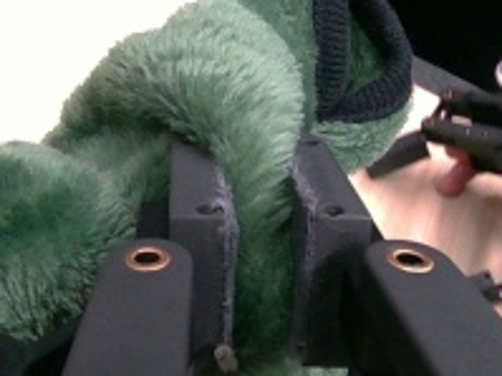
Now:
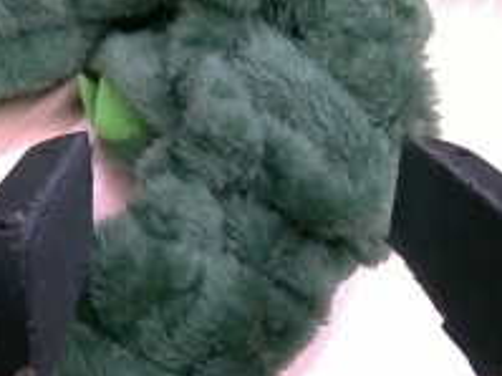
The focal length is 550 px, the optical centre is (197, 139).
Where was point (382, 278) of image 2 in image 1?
out of view
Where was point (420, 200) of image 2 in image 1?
on the gripper
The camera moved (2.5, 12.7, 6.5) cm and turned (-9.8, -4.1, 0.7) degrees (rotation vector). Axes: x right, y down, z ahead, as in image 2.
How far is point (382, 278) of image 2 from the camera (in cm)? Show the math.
Same point in image 1: out of view, so can't triangulate
Depth by eye ≈ 14.8 cm
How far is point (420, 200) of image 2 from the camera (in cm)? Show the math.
Same point in image 1: it moves with the camera, so can't triangulate
Depth by eye ≈ 8.8 cm
